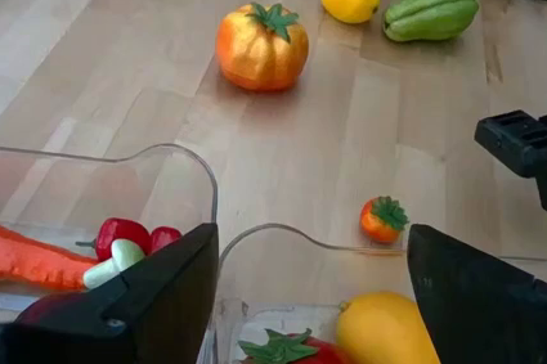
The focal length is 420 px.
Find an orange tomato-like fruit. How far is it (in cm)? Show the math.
Position in the image: (260, 35)
Edges: (216, 46), (308, 46)
Size in the image = 308 - 216 = 92 px
Actual size ~ 7.9 cm
Distance from the camera = focal length * actual size / size in the image = 420 * 7.9 / 92 = 36.1 cm
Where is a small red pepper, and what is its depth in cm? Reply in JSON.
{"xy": [120, 228], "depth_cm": 26.9}
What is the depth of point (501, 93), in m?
0.424
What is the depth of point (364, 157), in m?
0.359
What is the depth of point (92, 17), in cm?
40.6
